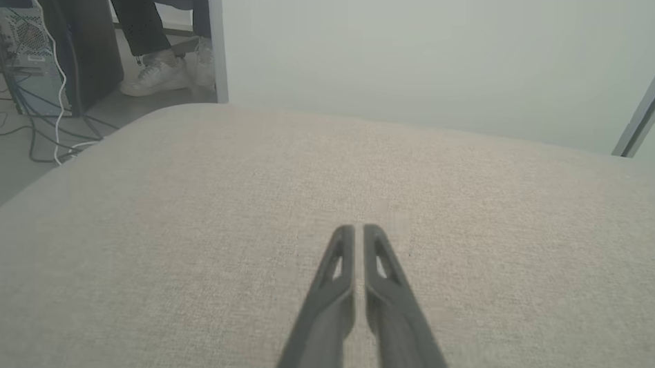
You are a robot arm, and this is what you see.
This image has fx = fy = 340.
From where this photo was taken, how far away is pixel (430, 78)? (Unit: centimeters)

I'd estimate 75.6 centimeters.

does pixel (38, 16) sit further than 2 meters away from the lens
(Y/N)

N

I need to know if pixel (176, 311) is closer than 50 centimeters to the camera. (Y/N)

Y

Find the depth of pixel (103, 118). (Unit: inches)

I'd estimate 57.4 inches.

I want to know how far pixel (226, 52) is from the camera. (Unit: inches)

About 32.0 inches.

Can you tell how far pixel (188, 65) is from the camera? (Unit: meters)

1.800 meters from the camera.

